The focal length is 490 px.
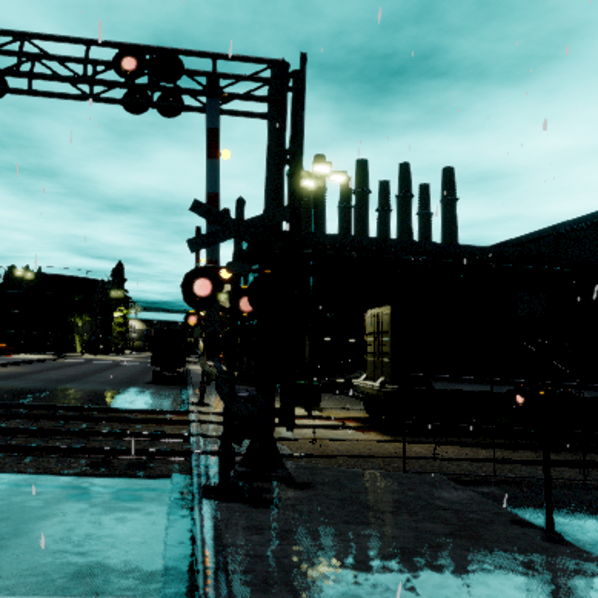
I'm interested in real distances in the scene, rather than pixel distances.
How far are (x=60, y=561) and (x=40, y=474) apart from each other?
4.15 meters

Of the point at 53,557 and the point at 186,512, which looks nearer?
the point at 53,557

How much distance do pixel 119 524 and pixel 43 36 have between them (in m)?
9.55

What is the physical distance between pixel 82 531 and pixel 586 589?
6.32 m

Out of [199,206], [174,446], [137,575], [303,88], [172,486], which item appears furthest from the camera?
[174,446]

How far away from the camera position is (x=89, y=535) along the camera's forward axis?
6887 millimetres

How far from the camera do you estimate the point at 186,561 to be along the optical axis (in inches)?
247

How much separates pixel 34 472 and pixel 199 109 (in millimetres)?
8483

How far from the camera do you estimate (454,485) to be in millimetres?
10721

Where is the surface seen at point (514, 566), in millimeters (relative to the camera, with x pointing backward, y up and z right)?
(-6803, -3216, 2542)

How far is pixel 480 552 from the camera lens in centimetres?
715

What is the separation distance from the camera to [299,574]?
19.2ft

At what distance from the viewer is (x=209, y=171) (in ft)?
29.0

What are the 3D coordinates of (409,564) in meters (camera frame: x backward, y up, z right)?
(-6.47, -3.13, 1.24)

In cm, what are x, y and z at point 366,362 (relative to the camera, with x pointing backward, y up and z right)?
(-1945, -225, 236)

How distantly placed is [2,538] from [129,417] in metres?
8.75

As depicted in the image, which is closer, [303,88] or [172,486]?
[172,486]

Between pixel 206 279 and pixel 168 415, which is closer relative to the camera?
pixel 206 279

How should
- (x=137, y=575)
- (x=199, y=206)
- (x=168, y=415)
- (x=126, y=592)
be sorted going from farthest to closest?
(x=168, y=415), (x=199, y=206), (x=137, y=575), (x=126, y=592)

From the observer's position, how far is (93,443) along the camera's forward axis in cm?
1222

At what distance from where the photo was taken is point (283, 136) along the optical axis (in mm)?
10689

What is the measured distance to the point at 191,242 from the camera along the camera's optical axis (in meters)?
8.51

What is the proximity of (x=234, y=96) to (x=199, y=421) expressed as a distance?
1001 cm
